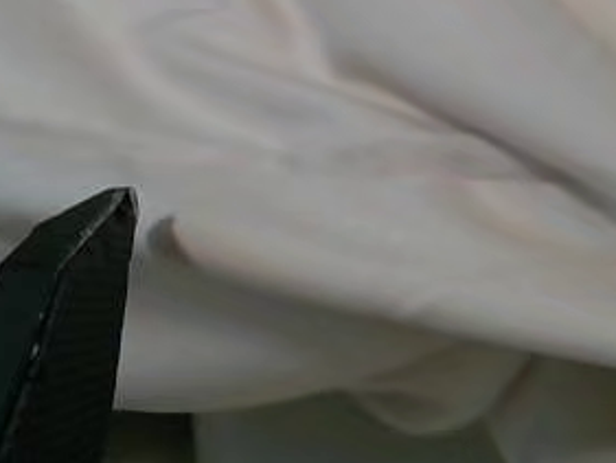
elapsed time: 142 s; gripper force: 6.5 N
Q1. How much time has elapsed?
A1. The elapsed time is 142 seconds.

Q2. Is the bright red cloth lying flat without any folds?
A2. The cloth isn't red or flat; it's whitish and folded

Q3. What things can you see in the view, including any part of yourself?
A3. Pale fabric and a dark gripper finger

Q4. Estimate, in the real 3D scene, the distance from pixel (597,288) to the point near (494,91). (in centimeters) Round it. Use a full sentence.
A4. The Euclidean distance from pixel (597,288) to the point near (494,91) measures 3 centimeters.

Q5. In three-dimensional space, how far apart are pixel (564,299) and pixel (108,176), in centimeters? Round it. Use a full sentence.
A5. The distance from pixel (564,299) to pixel (108,176) is 7 centimeters.

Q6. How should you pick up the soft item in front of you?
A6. Pinch a raised fold gently, then lift slowly

